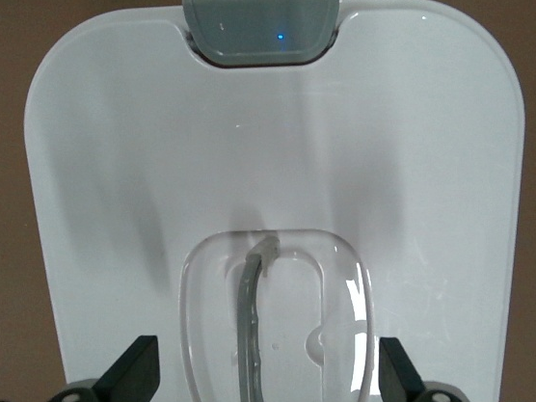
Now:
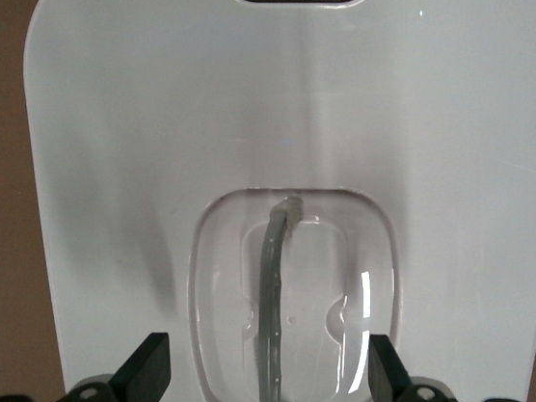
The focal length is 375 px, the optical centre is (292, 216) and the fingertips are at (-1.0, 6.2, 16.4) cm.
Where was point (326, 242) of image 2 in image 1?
[304, 276]
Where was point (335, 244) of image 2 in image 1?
[312, 277]
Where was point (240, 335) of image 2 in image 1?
[229, 361]
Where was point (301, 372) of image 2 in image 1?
[286, 393]
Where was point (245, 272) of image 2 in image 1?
[230, 304]
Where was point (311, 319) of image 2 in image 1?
[293, 345]
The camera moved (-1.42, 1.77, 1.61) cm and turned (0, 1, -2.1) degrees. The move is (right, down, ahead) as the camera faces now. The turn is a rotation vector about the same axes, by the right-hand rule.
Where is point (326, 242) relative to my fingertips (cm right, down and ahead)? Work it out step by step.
In image 1: (304, 276)
Lens distortion: small
With the camera's turn undone = (304, 276) rotated by (0, -1, 2.1) degrees = (295, 276)
Parallax in y = 276 − 242 = 34 px
Pixels from centre = 276 − 216 = 60 px
Depth = (focal length × move down − pixels from centre × move ahead) / parallax = (375 × 1.77 − 60 × 1.61) / 34 = (663.75 − 96.6) / 34 = 567.15 / 34 = 16.7 cm
Right of the camera = (x − centre x) × depth / focal length = (326 − 292) × 16.7 / 375 = 1.5 cm
Down from the camera = (y − centre y) × depth / focal length = (242 − 216) × 16.7 / 375 = 1.2 cm
From the fingertips = (right, down, depth) − fingertips = (1.5, 1.2, 16.7) − (-1.0, 6.2, 16.4) = (2.5, -5.0, 0.3) cm
Would closing now pinch that exact spot? no
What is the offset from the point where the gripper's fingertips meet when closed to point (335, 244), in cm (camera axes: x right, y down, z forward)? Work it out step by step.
In image 1: (312, 277)
Lens distortion: small
With the camera's turn undone = (312, 277) rotated by (0, -1, 2.1) degrees = (303, 278)
Parallax in y = 278 − 244 = 34 px
Pixels from centre = 278 − 216 = 62 px
Depth = (focal length × move down − pixels from centre × move ahead) / parallax = (375 × 1.77 − 62 × 1.61) / 34 = (663.75 − 99.82) / 34 = 563.93 / 34 = 16.6 cm
Right of the camera = (x − centre x) × depth / focal length = (335 − 292) × 16.6 / 375 = 1.9 cm
Down from the camera = (y − centre y) × depth / focal length = (244 − 216) × 16.6 / 375 = 1.2 cm
From the fingertips = (right, down, depth) − fingertips = (1.9, 1.2, 16.6) − (-1.0, 6.2, 16.4) = (2.9, -5.0, 0.2) cm
Would closing now pinch that exact spot? no
